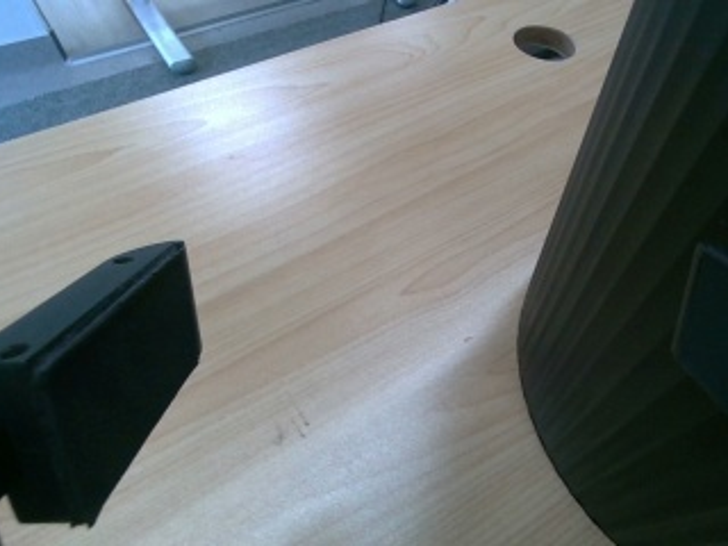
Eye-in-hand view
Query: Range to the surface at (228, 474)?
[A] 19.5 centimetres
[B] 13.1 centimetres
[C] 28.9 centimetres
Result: [A]
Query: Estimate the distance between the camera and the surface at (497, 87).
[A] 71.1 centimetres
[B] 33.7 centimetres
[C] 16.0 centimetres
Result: [B]
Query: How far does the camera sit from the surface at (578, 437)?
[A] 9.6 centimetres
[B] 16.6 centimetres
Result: [B]
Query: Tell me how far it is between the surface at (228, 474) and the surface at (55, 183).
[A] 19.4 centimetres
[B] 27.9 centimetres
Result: [A]
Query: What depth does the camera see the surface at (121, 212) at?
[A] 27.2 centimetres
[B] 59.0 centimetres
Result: [A]
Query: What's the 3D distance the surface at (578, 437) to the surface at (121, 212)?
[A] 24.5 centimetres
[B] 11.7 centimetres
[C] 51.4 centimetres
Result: [A]
